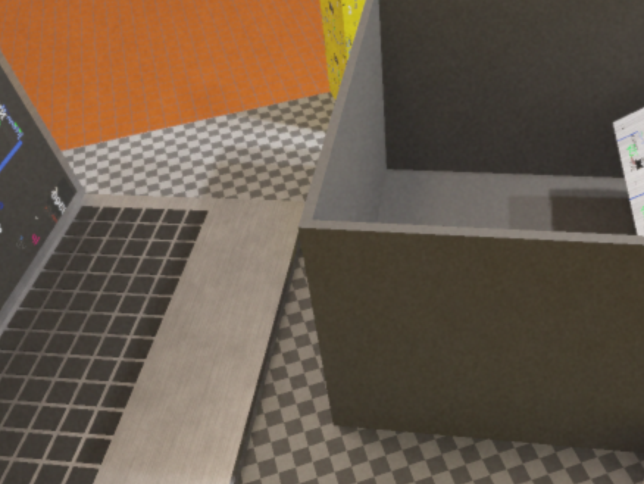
The z-distance from the camera to the spot at x=468, y=49 is 0.497 metres.
The camera is separated from the laptop @ x=63, y=333 by 0.482 metres.
The depth of the spot at x=147, y=161 is 0.641 metres.
From the spot at x=372, y=237 to the laptop @ x=63, y=333 it is 0.283 metres.
The actual distance between the spot at x=147, y=161 and the spot at x=136, y=337 is close to 0.224 metres.
The spot at x=468, y=49 and the spot at x=369, y=371 are 0.265 metres apart.
The distance from the spot at x=181, y=337 to the spot at x=415, y=369 is 0.181 metres.
